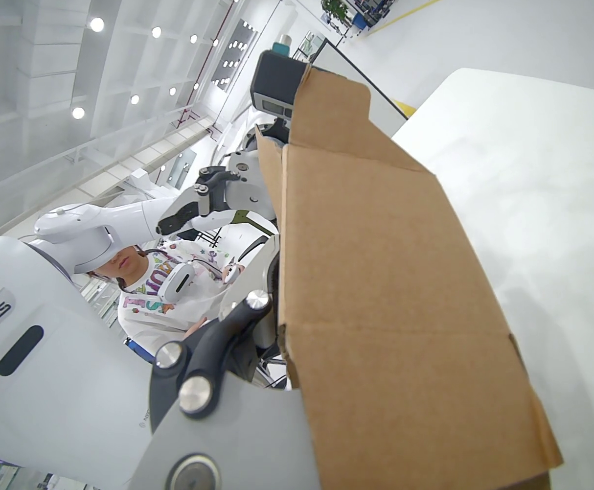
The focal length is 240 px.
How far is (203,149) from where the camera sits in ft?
19.778

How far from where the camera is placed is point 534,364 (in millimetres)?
177

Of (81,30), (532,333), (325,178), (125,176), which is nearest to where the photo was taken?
(325,178)

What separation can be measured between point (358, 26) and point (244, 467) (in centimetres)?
551.1

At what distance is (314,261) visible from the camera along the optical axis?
7.2cm

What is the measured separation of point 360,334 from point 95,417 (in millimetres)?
494

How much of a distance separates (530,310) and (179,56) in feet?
24.576

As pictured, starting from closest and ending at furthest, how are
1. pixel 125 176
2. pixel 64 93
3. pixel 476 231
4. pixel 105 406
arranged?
1. pixel 476 231
2. pixel 105 406
3. pixel 64 93
4. pixel 125 176

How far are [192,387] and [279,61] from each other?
18.6 centimetres

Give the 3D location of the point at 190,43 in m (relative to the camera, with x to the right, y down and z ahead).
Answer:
(-2.636, -4.948, 5.198)

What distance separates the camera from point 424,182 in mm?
99

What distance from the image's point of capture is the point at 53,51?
3.067 m

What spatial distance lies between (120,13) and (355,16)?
4.083 meters

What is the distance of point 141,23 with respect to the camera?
381.7cm

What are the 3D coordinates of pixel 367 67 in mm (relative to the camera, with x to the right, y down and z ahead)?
(927, -2358, 2890)

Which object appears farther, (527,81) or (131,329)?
(131,329)

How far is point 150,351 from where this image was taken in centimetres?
80.8

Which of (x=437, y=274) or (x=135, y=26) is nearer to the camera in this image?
(x=437, y=274)

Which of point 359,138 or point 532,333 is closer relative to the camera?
point 359,138

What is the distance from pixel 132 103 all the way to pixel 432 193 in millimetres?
6988

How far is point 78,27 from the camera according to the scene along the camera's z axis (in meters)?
3.137

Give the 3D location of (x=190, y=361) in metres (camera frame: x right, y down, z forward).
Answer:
(-0.032, 0.034, 0.068)

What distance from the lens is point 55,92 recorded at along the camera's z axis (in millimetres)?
3494
